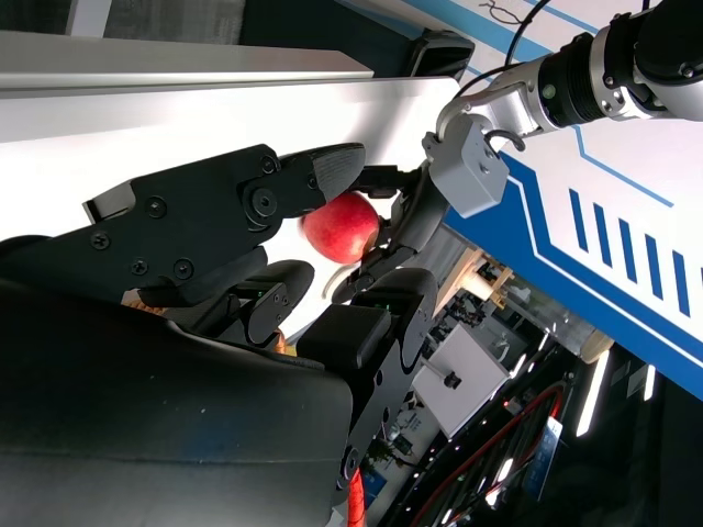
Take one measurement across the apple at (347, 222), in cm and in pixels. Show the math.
Real size: about 7.4 cm
Edges: (318, 252), (368, 201)
Size in pixels = sqrt((368 - 318)^2 + (252 - 201)^2) = 71 px
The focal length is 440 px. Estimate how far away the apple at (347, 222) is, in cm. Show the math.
Depth = focal length * real size / size in pixels = 440 * 7.4 / 71 = 45.9 cm
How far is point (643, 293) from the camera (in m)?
0.92
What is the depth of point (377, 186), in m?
0.43
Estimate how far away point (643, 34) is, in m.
0.28
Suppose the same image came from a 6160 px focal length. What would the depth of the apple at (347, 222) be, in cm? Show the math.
Depth = focal length * real size / size in pixels = 6160 * 7.4 / 71 = 642.0 cm
